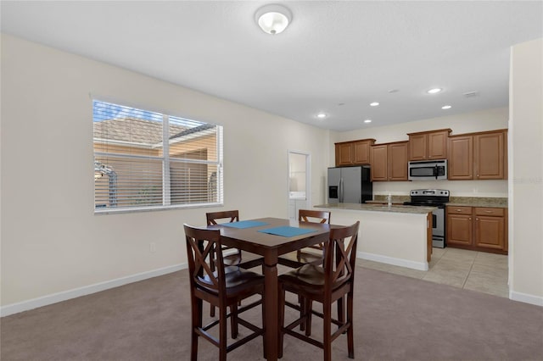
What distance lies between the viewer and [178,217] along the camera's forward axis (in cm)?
372

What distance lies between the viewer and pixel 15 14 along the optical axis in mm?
2174

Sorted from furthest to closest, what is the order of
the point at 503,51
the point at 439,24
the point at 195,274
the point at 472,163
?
the point at 472,163 > the point at 503,51 > the point at 439,24 > the point at 195,274

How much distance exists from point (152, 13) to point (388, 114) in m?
4.61

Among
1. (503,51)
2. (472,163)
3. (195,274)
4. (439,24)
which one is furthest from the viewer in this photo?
(472,163)

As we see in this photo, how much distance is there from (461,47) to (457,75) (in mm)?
837

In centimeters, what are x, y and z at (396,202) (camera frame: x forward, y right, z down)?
(597, 289, 50)

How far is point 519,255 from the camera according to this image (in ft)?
8.93

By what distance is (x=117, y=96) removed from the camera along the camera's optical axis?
10.3ft

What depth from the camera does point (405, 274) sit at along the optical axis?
11.7 feet

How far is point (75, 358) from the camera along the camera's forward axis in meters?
1.85

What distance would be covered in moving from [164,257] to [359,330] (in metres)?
2.62

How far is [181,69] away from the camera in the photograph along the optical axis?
125 inches

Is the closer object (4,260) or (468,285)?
(4,260)

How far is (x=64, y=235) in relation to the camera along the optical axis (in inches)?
109

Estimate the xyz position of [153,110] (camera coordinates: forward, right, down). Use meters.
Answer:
(3.47, -1.59, -0.94)

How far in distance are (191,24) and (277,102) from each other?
2324 mm

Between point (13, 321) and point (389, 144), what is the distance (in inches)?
259

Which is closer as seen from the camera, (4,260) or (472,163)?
(4,260)

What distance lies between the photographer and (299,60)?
9.70 feet

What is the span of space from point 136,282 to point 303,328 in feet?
7.34

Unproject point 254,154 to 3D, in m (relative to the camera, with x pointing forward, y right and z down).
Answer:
(4.78, -0.32, -0.48)

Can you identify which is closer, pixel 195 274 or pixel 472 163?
pixel 195 274
